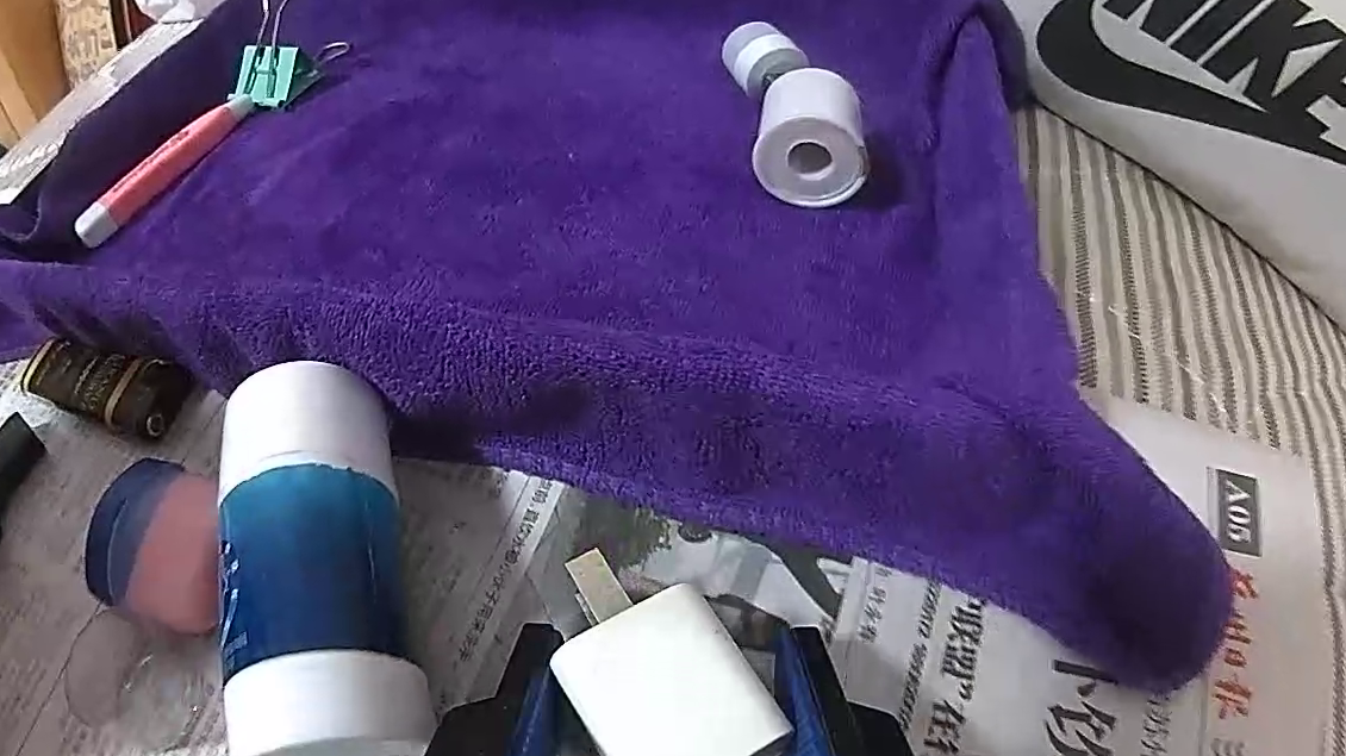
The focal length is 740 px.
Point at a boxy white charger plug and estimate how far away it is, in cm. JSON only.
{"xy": [659, 683], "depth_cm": 9.9}
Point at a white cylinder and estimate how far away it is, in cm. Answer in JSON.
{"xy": [811, 147], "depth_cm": 17.7}
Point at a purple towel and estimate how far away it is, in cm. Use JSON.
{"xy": [513, 211], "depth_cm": 19.1}
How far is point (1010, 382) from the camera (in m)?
0.111
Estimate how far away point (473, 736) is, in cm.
8.6
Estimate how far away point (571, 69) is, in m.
0.235
